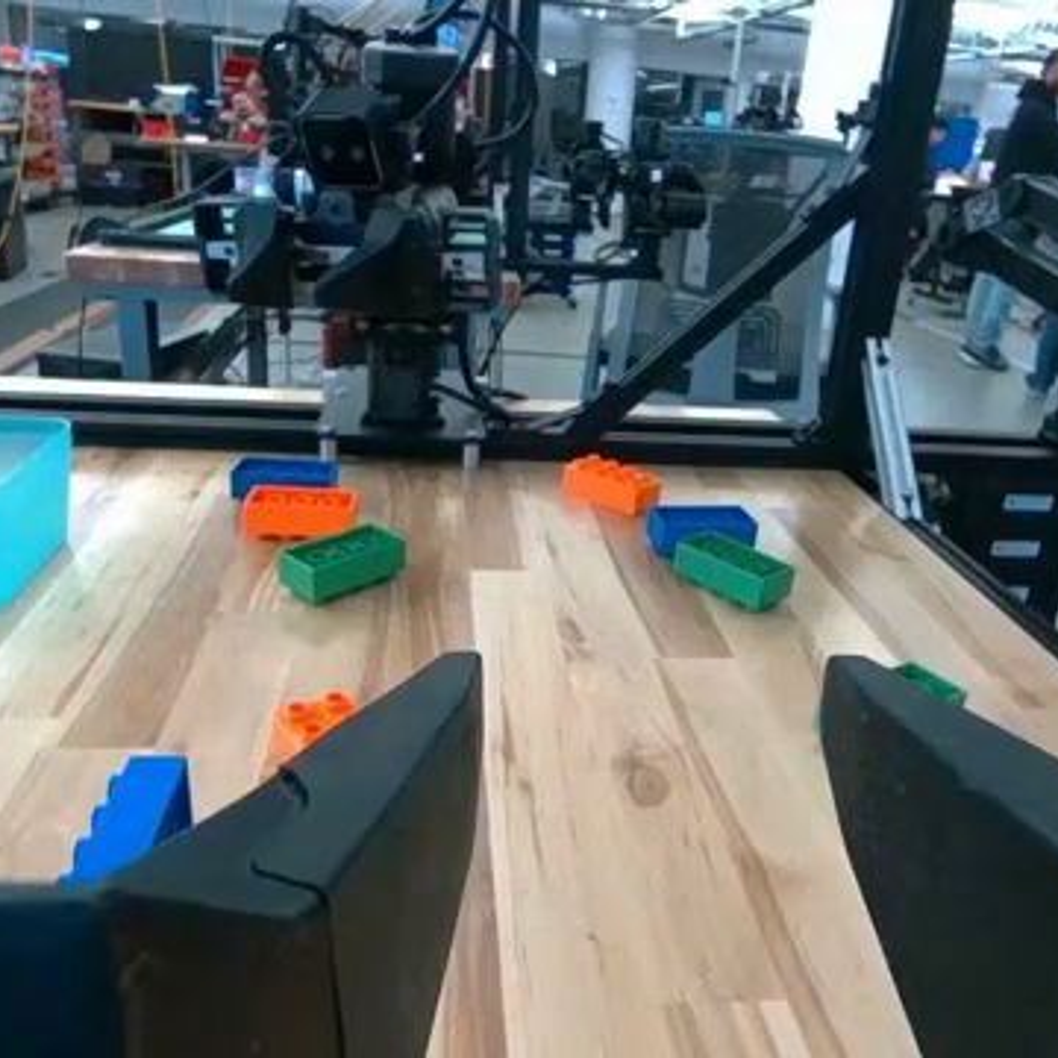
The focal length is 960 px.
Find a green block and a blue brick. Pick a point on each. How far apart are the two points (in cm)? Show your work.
Green block: pixel (742, 574), depth ≈ 54.2 cm
Blue brick: pixel (260, 471), depth ≈ 63.7 cm
Offset in the image plane ≈ 31.3 cm
Depth offset = 63.7 - 54.2 = 9.5 cm
Distance = sqrt(offset in the image plane^2 + depth offset^2) = sqrt(31.3^2 + 9.5^2) = 32.7 cm
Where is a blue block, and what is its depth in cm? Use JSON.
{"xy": [677, 524], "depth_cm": 59.6}
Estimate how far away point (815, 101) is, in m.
3.361
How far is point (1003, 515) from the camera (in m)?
0.794
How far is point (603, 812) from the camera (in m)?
0.374
